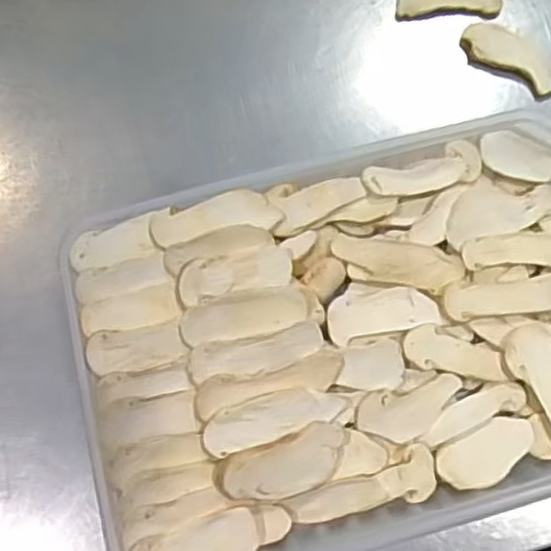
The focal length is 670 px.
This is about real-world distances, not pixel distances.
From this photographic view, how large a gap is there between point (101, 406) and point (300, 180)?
127 mm

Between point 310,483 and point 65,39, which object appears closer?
point 310,483

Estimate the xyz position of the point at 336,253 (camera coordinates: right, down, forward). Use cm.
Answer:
(2.7, -1.0, 29.2)

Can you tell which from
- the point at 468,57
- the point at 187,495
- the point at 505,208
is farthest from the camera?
the point at 468,57

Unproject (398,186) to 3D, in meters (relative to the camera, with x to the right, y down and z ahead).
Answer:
(0.056, -0.040, 0.298)

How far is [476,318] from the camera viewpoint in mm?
282

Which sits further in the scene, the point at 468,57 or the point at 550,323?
the point at 468,57

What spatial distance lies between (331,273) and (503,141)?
100 mm

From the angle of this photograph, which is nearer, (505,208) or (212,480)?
(212,480)

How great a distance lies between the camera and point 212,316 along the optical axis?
0.274 meters

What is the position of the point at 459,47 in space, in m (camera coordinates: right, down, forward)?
(0.095, -0.118, 0.336)

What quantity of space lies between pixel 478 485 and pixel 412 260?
9.6cm

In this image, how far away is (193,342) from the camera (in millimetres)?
274

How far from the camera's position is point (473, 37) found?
335 mm

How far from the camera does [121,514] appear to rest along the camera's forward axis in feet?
0.849

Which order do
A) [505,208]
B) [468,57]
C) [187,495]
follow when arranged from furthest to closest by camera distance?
[468,57]
[505,208]
[187,495]

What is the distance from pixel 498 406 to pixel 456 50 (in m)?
0.181

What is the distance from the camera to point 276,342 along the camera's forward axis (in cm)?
27.6

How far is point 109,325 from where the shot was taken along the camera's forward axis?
0.275 metres

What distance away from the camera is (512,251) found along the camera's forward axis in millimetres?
289

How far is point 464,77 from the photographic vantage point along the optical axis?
33.5 cm

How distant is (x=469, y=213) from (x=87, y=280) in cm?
16.7

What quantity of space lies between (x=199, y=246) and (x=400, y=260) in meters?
0.087
